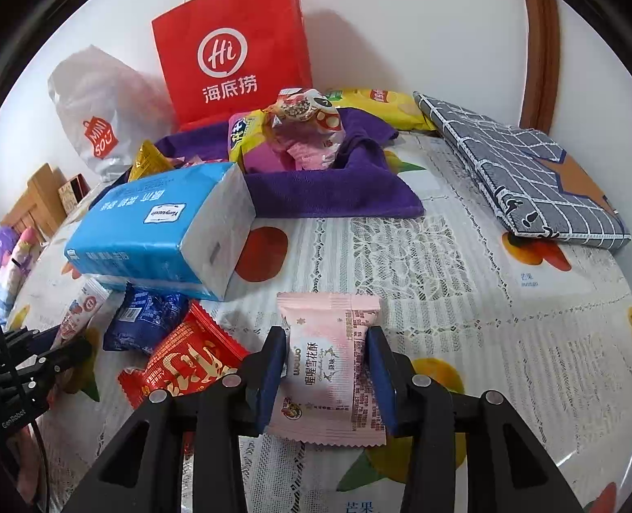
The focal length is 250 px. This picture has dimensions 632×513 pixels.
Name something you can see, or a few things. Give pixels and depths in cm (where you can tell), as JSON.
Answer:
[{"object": "pink square snowflake-crisp packet", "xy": [329, 366], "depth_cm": 10.2}, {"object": "yellow chip bag", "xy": [385, 103], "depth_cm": 32.2}, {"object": "purple towel", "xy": [331, 188], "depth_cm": 17.9}, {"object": "folded grey checked cloth", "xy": [522, 172], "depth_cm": 19.8}, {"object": "fruit-print lace cover", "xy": [442, 303]}]

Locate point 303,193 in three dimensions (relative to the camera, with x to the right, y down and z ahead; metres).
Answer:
(-0.010, -0.047, 0.183)

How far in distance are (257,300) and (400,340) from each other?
86 millimetres

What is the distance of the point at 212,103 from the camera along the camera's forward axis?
1.049 ft

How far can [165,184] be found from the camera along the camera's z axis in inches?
5.70

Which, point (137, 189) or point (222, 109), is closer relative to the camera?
point (137, 189)

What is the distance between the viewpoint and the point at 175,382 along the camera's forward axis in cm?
9.0

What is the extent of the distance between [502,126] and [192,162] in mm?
498

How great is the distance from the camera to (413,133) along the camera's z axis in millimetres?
309

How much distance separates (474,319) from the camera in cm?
12.0

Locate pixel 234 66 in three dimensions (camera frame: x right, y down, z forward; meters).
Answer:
(-0.120, -0.278, 0.273)

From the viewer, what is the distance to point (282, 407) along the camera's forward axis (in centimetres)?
9.6

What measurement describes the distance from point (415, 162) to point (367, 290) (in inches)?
6.96

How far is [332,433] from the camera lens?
8.8cm

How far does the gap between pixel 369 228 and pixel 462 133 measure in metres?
0.169

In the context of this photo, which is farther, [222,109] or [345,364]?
[222,109]

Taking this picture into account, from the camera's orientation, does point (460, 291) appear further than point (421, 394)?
Yes

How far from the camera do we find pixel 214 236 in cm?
13.9
